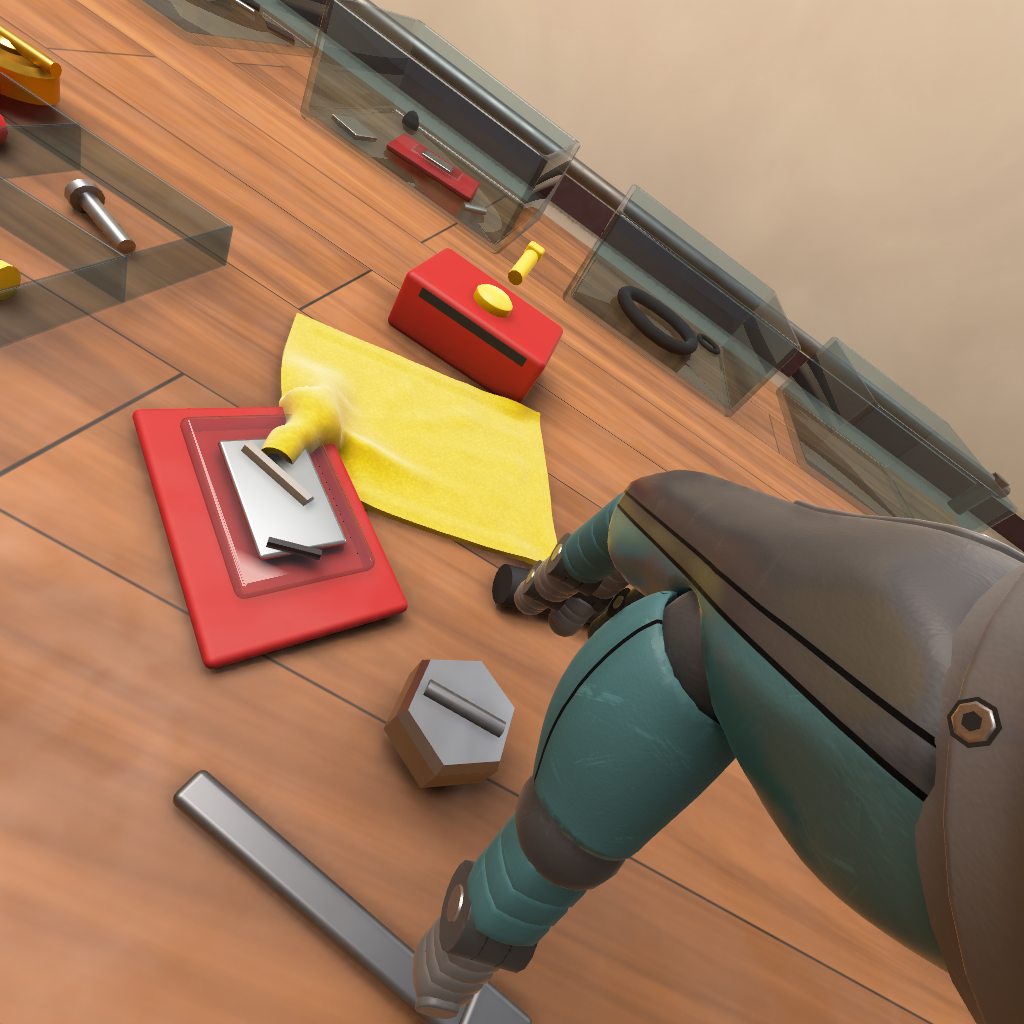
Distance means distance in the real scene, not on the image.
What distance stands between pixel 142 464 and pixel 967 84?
143.1cm

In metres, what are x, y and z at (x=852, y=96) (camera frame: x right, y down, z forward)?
(0.639, -0.779, 1.023)

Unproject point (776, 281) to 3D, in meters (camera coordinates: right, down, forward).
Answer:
(0.598, -0.521, 1.232)

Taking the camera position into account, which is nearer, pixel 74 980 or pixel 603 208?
pixel 74 980

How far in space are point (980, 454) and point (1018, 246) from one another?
0.485 m

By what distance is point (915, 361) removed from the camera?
125.9 cm

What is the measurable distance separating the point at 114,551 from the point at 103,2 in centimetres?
73.9

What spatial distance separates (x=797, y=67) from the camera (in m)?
1.018

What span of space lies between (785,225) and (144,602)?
1.357m

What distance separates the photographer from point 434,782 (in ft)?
0.770

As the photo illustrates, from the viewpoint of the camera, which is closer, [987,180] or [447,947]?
[447,947]

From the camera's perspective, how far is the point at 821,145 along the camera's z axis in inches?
42.34

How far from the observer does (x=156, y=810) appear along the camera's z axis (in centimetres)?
19.9

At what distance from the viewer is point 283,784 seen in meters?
0.224

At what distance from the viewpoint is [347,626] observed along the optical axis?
0.894 feet

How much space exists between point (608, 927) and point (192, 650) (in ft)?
0.749

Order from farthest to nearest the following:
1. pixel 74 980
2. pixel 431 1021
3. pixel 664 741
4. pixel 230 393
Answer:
pixel 230 393, pixel 431 1021, pixel 74 980, pixel 664 741

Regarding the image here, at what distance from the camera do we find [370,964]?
0.196 meters

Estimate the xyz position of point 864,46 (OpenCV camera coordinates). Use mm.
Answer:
(634, -837, 981)

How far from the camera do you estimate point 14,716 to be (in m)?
0.196

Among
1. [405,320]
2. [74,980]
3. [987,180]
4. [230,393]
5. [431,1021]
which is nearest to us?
[74,980]

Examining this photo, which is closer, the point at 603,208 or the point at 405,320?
the point at 405,320

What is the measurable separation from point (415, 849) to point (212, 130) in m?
0.667
